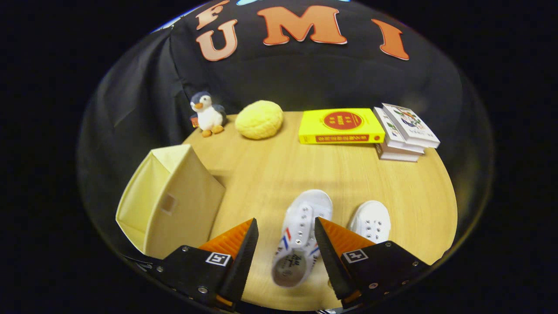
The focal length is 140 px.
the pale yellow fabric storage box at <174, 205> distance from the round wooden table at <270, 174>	25.1 cm
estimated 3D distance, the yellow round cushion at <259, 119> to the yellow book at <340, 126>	24.9 cm
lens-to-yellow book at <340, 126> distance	39.9 cm
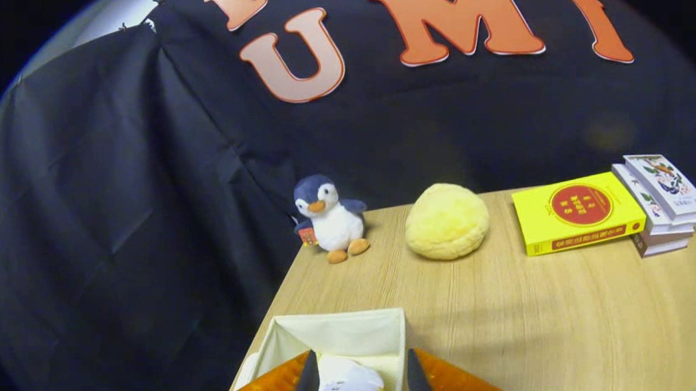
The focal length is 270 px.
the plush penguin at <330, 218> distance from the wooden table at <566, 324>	53.2 cm
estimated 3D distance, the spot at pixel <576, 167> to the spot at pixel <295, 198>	73.9 cm
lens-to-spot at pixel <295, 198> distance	60.8 cm
